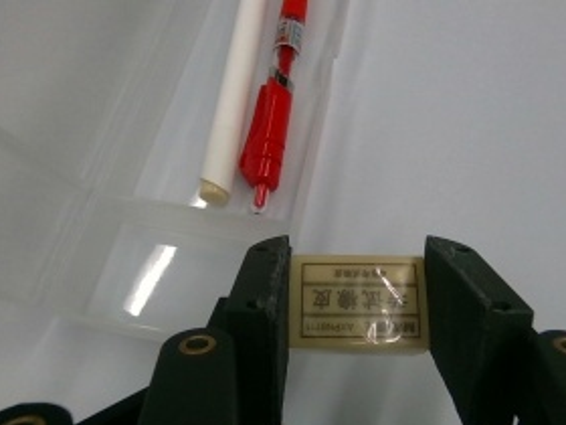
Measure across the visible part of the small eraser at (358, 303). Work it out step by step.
True size ≈ 2.1 cm
Edge pixels: (358, 256), (358, 351)
Size in pixels = 351 − 256 = 95 px
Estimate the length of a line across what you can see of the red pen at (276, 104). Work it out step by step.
True size ≈ 1.4 cm
Edge pixels: (257, 101), (289, 107)
Size in pixels = √((289 − 257)² + (107 − 101)²) = 33 px
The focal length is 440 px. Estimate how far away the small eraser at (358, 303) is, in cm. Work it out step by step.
Depth = focal length × true size ÷ size in pixels = 440 × 2.1 ÷ 95 = 9.7 cm
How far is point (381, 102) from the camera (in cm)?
18.9
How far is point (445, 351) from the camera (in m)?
0.087
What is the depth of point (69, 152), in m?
0.182
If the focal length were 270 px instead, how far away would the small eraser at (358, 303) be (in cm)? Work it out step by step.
Depth = focal length × true size ÷ size in pixels = 270 × 2.1 ÷ 95 = 6.0 cm
